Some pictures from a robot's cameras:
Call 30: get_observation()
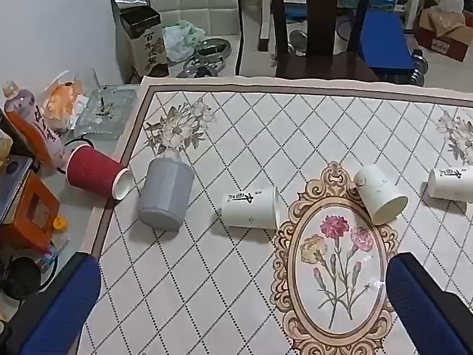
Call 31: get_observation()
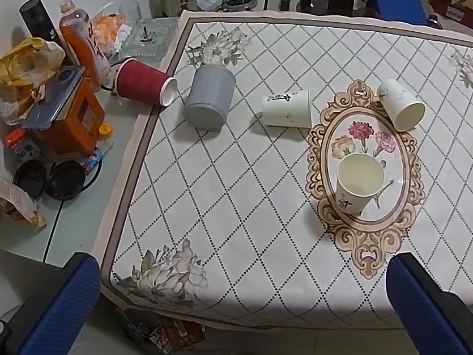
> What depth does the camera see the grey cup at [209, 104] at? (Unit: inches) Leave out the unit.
23.9
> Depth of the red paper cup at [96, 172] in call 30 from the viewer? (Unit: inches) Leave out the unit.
23.3
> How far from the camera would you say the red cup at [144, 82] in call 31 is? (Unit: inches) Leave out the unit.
26.2
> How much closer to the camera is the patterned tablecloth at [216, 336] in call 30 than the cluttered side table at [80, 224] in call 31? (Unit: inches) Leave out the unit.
4.2
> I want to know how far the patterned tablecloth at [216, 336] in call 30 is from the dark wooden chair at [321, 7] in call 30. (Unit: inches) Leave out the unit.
46.3
